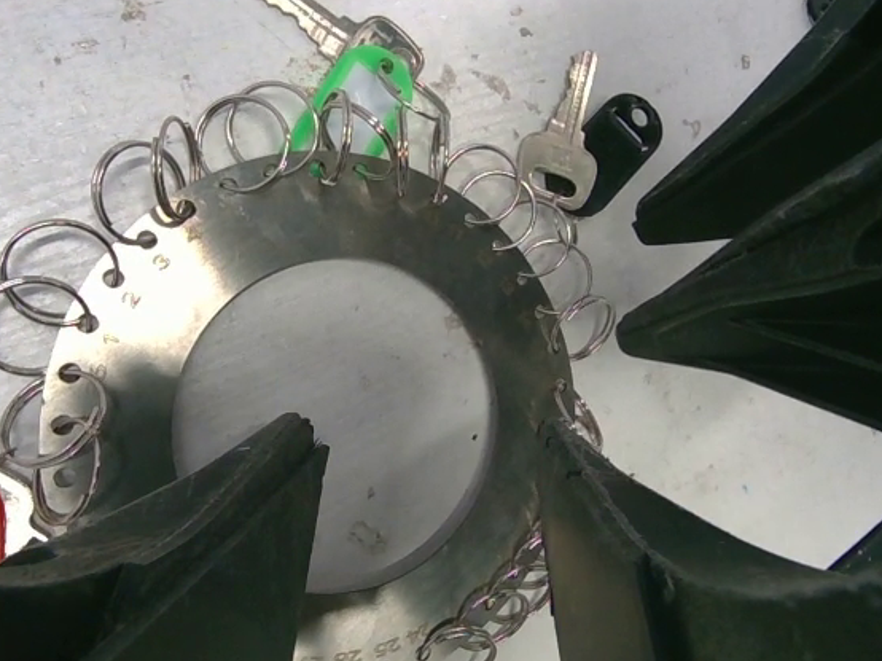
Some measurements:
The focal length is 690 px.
Query: Can you tell me whether the silver blade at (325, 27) is more than 0.15 m from the gripper's fingertips in a straight line?
Result: No.
Query: which direction should the gripper slide sideways so it gets farther from the green tag?
Result: Right.
